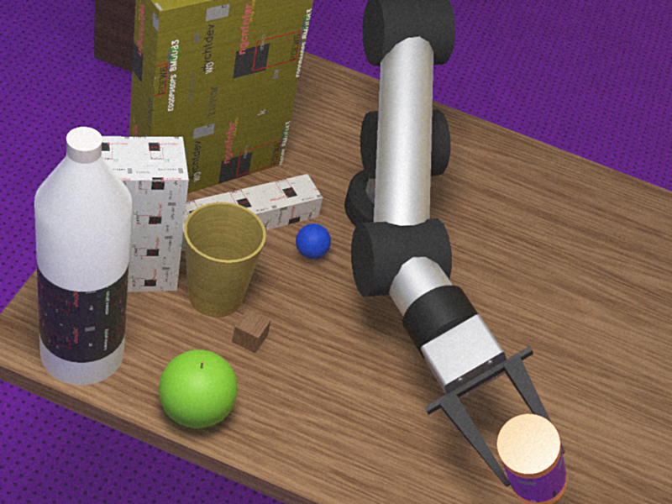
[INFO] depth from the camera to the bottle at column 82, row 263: 1.0 metres
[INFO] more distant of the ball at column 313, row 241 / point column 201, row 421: The ball at column 313, row 241
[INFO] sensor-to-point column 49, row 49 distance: 2.6 metres
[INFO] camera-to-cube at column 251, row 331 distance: 1.2 metres
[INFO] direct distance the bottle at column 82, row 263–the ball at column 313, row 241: 0.4 metres
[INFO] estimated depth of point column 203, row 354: 1.1 metres
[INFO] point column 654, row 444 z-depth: 1.2 metres
